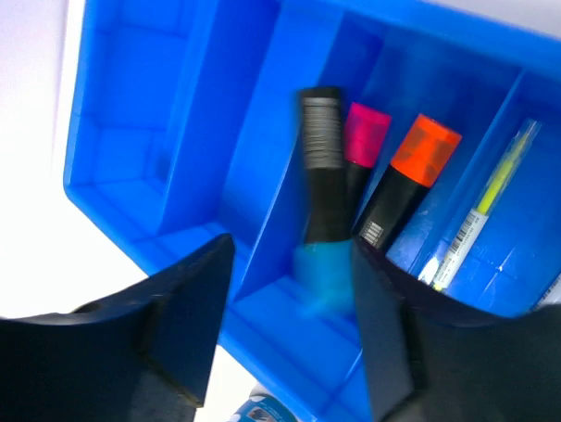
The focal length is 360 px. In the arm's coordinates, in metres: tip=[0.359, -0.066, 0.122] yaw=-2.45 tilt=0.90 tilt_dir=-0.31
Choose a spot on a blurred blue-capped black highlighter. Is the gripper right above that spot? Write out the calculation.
Blurred blue-capped black highlighter: pixel (321, 182)
Spot straight below the gripper: (375, 212)
Offset right in the image ~ -0.020 m
Offset up in the image ~ 0.020 m
Image right, in the arm's axes = (cos(yaw), sin(yaw)) = (cos(-2.45), sin(-2.45)) = (-0.770, -0.638)
Image up, in the arm's axes = (-sin(yaw), cos(yaw)) = (0.638, -0.770)
Move = offset right * image right + offset up * image up = -0.020 * (-0.770, -0.638) + 0.020 * (0.638, -0.770) = (0.028, -0.003) m
Goal = tip + move = (0.359, -0.066) + (0.028, -0.003) = (0.387, -0.069) m
Distance to move = sqrt(0.028**2 + (-0.003)**2) = 0.028 m
Lined up (within 0.02 m)? 0.028 >= 0.02, so no
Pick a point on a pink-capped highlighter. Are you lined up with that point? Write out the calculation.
Pink-capped highlighter: pixel (364, 137)
Spot straight below the gripper: (375, 212)
Offset right in the image ~ -0.004 m
Offset up in the image ~ 0.045 m
Image right, in the arm's axes = (cos(yaw), sin(yaw)) = (cos(-2.45), sin(-2.45)) = (-0.770, -0.638)
Image up, in the arm's axes = (-sin(yaw), cos(yaw)) = (0.638, -0.770)
Move = offset right * image right + offset up * image up = -0.004 * (-0.770, -0.638) + 0.045 * (0.638, -0.770) = (0.032, -0.032) m
Goal = tip + move = (0.359, -0.066) + (0.032, -0.032) = (0.391, -0.098) m
Distance to move = sqrt(0.032**2 + (-0.032)**2) = 0.045 m
Lined up (within 0.02 m)? 0.045 >= 0.02, so no
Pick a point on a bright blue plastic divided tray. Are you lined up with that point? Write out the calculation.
Bright blue plastic divided tray: pixel (120, 163)
Spot straight below the gripper: (375, 212)
Offset right in the image ~ -0.215 m
Offset up in the image ~ 0.025 m
Image right, in the arm's axes = (cos(yaw), sin(yaw)) = (cos(-2.45), sin(-2.45)) = (-0.770, -0.638)
Image up, in the arm's axes = (-sin(yaw), cos(yaw)) = (0.638, -0.770)
Move = offset right * image right + offset up * image up = -0.215 * (-0.770, -0.638) + 0.025 * (0.638, -0.770) = (0.181, 0.118) m
Goal = tip + move = (0.359, -0.066) + (0.181, 0.118) = (0.540, 0.052) m
Distance to move = sqrt(0.181**2 + 0.118**2) = 0.216 m
Lined up (within 0.02 m)? 0.216 >= 0.02, so no
